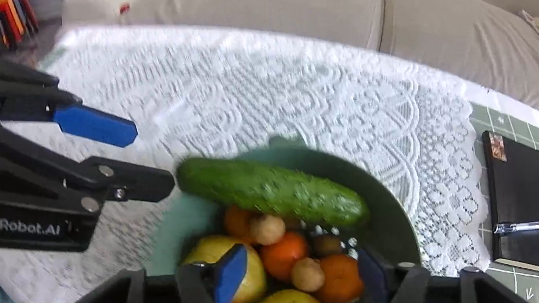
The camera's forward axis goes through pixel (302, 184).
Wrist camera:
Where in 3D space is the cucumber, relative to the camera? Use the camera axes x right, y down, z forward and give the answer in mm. [-37, 4, 211]
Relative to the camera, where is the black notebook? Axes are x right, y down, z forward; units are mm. [298, 17, 318]
